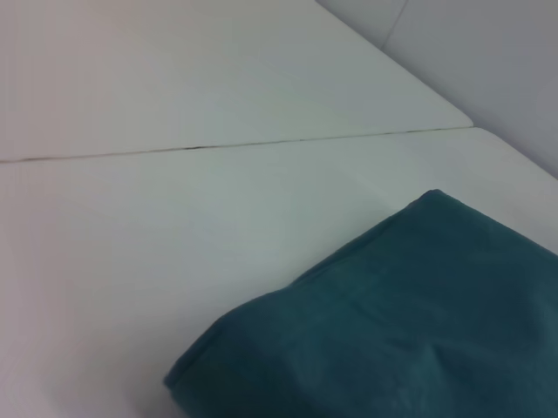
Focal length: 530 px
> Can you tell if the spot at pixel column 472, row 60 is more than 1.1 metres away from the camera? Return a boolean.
False
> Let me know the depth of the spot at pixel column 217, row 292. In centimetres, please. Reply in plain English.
Relative to the camera, the spot at pixel column 217, row 292 sits at a depth of 27.4 centimetres.
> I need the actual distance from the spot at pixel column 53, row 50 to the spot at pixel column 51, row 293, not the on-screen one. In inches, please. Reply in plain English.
Going straight from the spot at pixel column 53, row 50 to the spot at pixel column 51, row 293 covers 9.4 inches.
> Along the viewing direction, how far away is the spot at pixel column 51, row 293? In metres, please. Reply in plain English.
Seen from the camera, the spot at pixel column 51, row 293 lies at a depth of 0.235 metres.
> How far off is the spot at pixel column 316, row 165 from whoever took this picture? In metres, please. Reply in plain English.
The spot at pixel column 316, row 165 appears at a camera distance of 0.428 metres.
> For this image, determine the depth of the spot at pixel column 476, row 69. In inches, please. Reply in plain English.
The range from the camera to the spot at pixel column 476, row 69 is 27.7 inches.
